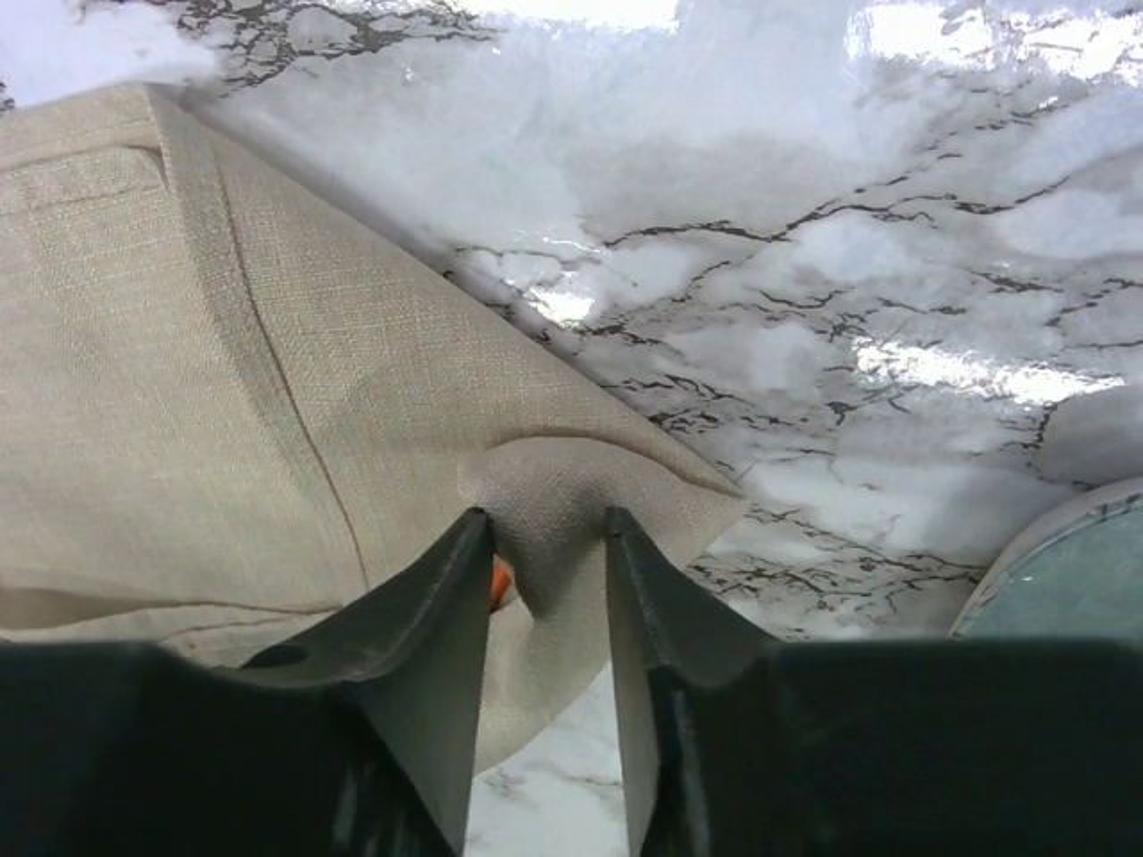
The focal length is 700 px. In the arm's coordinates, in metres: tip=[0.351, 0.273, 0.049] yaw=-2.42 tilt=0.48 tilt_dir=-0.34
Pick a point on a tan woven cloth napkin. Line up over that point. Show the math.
Tan woven cloth napkin: at (256, 406)
Spot straight below the gripper: (547, 524)
Offset right in the picture ≈ -0.066 m
Offset up in the picture ≈ 0.022 m
Picture right, in the arm's axes = (cos(yaw), sin(yaw)) = (cos(-2.42), sin(-2.42)) = (-0.751, -0.661)
Picture up, in the arm's axes = (-sin(yaw), cos(yaw)) = (0.661, -0.751)
Move = offset right × picture right + offset up × picture up = -0.066 × (-0.751, -0.661) + 0.022 × (0.661, -0.751) = (0.064, 0.027) m
Goal = tip + move = (0.351, 0.273) + (0.064, 0.027) = (0.415, 0.300) m
Length of the move = √(0.064² + 0.027²) = 0.069 m
Lined up to begin with (within 0.02 m)? 0.069 ≥ 0.02, so no
